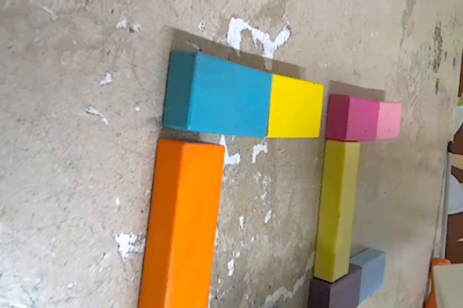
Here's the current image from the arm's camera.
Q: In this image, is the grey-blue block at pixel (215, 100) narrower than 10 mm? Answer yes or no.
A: No
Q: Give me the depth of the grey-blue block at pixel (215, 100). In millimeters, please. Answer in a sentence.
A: Seen from the camera, the grey-blue block at pixel (215, 100) lies at a depth of 194 mm.
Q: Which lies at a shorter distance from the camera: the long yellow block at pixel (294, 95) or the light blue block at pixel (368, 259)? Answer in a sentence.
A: In the depth comparison of the long yellow block at pixel (294, 95) and the light blue block at pixel (368, 259), the closer one is the long yellow block.
